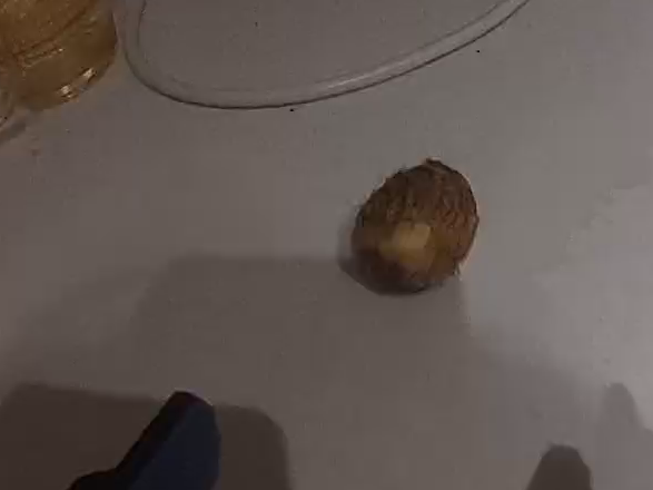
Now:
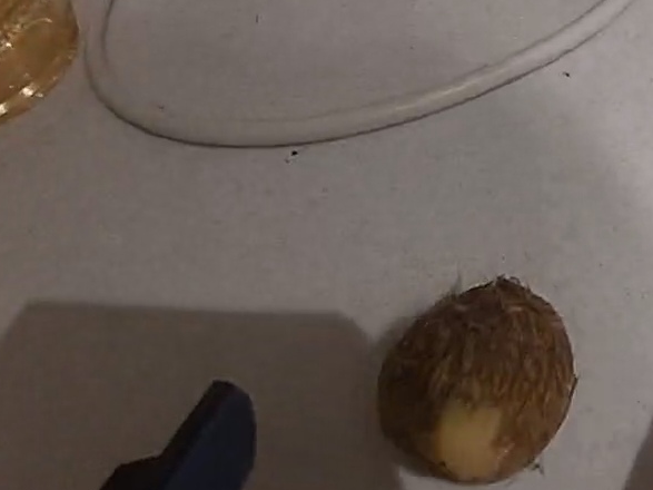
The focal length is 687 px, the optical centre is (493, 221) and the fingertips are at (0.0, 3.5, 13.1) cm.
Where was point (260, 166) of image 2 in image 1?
[266, 121]
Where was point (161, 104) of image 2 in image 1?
[186, 81]
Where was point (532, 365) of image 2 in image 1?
[448, 201]
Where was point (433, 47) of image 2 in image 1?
[386, 36]
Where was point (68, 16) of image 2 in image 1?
[110, 26]
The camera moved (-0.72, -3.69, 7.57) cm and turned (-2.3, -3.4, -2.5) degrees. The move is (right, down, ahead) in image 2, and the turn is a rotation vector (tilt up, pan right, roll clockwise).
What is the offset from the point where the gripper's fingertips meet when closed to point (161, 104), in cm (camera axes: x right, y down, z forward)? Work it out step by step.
In image 1: (186, 81)
Lens distortion: large, but it mostly cancels out here
With the camera's turn undone = (186, 81) rotated by (2.3, 3.4, 2.5) degrees = (238, 44)
Disparity in x = 238 - 161 = 77 px
Pixels from centre = 238 - 493 = -255 px
Depth = (focal length × move right - pixels from centre × move ahead) / disparity = (687 × (-0.72) - (-255) × 7.57) / 77 = (-494.64 - (-1930.35)) / 77 = 1435.71 / 77 = 18.6 cm
Right of the camera ≈ -9.8 cm
Down from the camera ≈ -3.5 cm
From the fingertips = (right, down, depth) - fingertips = (-9.8, -3.5, 18.6) - (0.0, 3.5, 13.1) = (-9.8, -7.0, 5.5) cm
If I closed now, would that point be between the fingertips? no
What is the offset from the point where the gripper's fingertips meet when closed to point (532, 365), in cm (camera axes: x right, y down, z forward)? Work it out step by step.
In image 1: (448, 201)
Lens distortion: small
With the camera's turn undone = (448, 201) rotated by (2.3, 3.4, 2.5) degrees = (490, 172)
Disparity in y = 172 - 365 = -193 px
Pixels from centre = 172 - 221 = -49 px
Depth = (focal length × move down - pixels from centre × move ahead) / disparity = (687 × (-3.69) - (-49) × 7.57) / (-193) = (-2535.03 - (-370.93)) / (-193) = -2164.1 / (-193) = 11.2 cm
Right of the camera = (x - centre x) × depth / focal length = (532 - 493) × 11.2 / 687 = 0.6 cm
Down from the camera = (y - centre y) × depth / focal length = (365 - 221) × 11.2 / 687 = 2.3 cm
From the fingertips = (right, down, depth) - fingertips = (0.6, 2.3, 11.2) - (0.0, 3.5, 13.1) = (0.6, -1.2, -1.9) cm
If I closed now, would that point be between the fingertips? maybe
